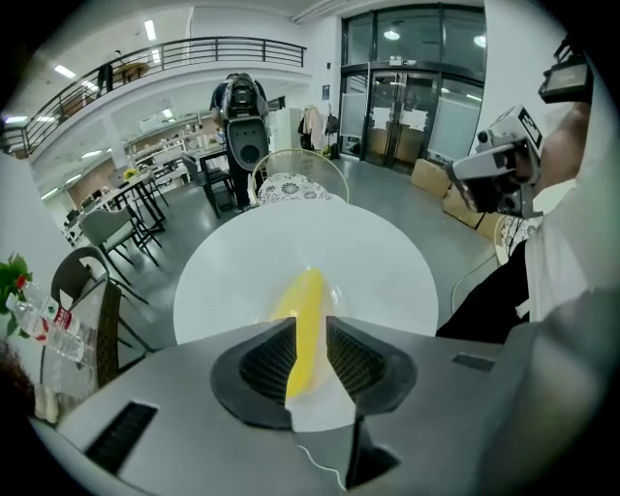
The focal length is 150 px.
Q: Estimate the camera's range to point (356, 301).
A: 21.0 cm
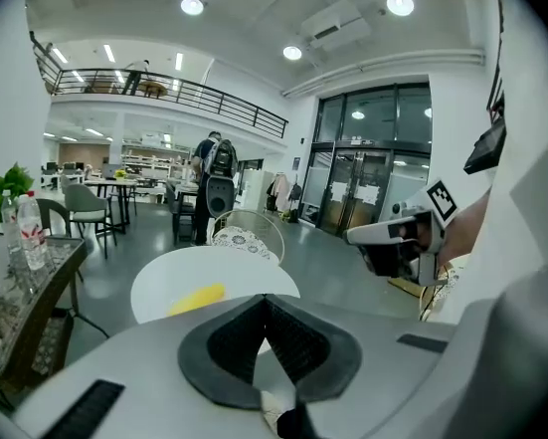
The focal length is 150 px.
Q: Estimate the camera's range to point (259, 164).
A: 604.0 cm
